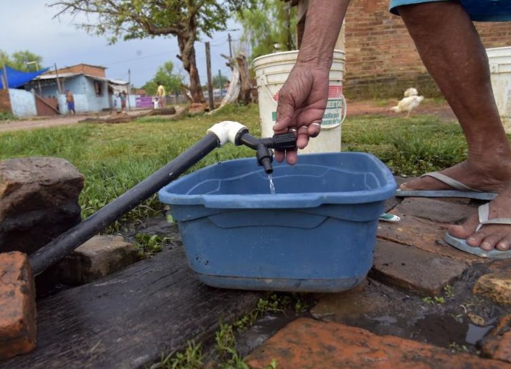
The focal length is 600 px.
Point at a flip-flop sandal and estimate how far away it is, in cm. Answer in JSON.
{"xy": [454, 192], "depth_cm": 138.6}
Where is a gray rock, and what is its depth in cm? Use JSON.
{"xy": [97, 259], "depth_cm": 109.5}
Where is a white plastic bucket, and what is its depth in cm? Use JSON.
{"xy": [275, 81], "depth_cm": 178.4}
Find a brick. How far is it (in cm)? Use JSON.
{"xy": [422, 236], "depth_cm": 120.4}
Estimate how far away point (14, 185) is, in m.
0.964
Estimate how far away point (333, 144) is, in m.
1.826
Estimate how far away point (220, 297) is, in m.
0.988
